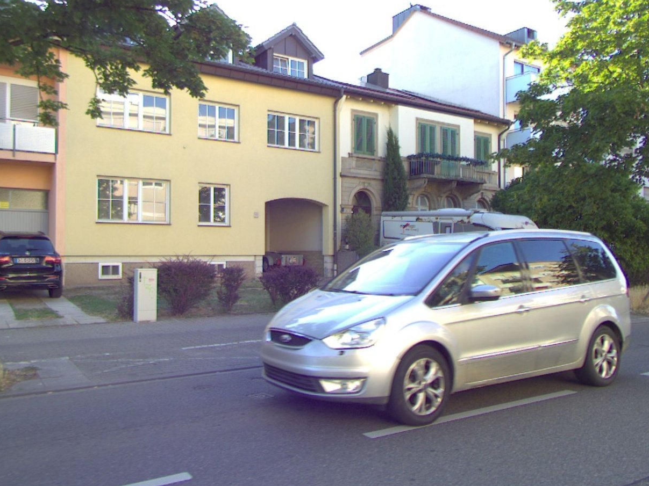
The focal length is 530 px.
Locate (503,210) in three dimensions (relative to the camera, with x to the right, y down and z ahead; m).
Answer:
(6.12, -1.09, 19.27)

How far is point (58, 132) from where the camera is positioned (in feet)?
52.5

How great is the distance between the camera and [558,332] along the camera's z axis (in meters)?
5.89

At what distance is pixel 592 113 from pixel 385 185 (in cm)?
1152

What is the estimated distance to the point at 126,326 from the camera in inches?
362

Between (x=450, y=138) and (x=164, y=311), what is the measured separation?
19.2 metres

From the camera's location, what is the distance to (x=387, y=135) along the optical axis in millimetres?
23952

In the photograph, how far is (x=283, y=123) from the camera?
842 inches

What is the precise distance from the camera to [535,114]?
14873 mm

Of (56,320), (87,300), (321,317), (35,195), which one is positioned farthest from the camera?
(35,195)

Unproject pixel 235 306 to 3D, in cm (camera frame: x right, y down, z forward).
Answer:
(-207, 141, 1206)

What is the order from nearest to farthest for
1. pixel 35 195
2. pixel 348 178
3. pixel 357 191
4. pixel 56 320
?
pixel 56 320
pixel 35 195
pixel 348 178
pixel 357 191

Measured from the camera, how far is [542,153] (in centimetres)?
1458

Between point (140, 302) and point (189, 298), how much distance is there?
1345 mm

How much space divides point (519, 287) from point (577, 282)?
53.4 inches

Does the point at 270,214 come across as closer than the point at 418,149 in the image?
No

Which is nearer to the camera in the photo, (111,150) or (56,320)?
(56,320)

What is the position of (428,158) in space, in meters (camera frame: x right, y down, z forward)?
(4.72, -3.80, 25.26)

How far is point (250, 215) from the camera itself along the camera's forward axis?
2032 cm

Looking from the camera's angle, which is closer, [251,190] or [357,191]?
[251,190]

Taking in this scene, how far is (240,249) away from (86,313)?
32.2 feet

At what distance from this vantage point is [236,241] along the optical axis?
19.9 m

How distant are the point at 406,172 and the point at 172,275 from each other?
50.6ft
